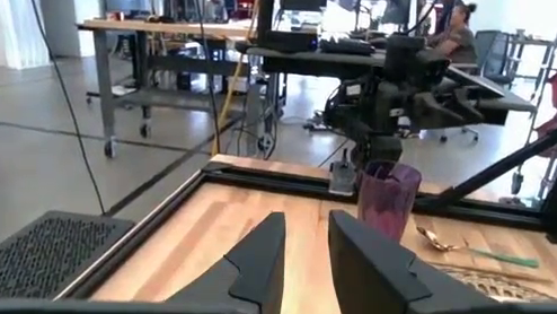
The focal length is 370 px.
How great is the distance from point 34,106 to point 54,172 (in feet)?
6.350

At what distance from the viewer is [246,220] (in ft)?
2.261

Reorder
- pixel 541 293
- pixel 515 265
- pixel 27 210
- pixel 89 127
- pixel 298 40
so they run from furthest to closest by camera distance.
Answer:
pixel 89 127
pixel 27 210
pixel 298 40
pixel 515 265
pixel 541 293

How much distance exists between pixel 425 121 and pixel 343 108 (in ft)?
1.106

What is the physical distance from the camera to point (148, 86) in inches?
140.15

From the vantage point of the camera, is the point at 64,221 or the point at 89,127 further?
the point at 89,127

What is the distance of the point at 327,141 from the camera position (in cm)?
358.5

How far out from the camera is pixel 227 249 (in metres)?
0.602

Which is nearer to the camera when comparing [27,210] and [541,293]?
[541,293]

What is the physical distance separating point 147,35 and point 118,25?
2.687 feet

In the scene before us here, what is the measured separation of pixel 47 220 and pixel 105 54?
2309 millimetres

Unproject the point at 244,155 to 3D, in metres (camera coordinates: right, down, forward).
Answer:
(-0.273, -0.012, 2.925)

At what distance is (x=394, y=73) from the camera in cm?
64.3

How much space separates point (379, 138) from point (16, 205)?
2278 mm

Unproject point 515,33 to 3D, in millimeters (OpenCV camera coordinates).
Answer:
(2645, -1374, 4087)

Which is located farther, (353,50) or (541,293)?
(353,50)

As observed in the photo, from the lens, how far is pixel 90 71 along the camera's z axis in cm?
525.3

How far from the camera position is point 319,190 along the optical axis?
80.6cm

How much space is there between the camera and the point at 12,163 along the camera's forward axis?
2681mm

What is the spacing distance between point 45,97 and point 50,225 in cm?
421.2

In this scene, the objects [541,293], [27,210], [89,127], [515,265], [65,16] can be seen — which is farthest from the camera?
[65,16]

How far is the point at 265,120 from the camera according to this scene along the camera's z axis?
3.088 metres

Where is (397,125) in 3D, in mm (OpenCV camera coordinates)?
(191, -49, 589)
